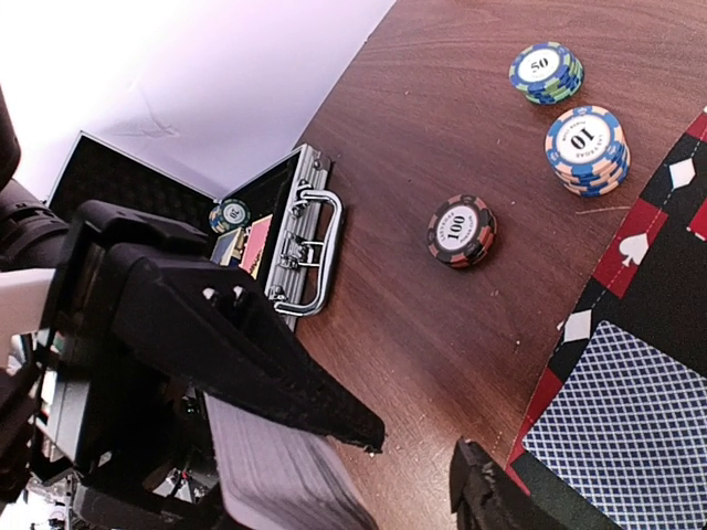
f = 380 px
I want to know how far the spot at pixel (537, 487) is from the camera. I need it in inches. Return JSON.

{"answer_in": 2.9}

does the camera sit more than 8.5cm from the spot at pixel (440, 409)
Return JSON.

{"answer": true}

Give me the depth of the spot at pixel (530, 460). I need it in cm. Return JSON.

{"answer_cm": 7.9}

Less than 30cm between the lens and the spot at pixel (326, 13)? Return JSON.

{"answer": false}

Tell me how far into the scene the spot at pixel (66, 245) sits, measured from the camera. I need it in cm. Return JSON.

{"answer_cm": 8.0}

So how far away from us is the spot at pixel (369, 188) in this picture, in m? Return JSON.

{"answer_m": 0.286}

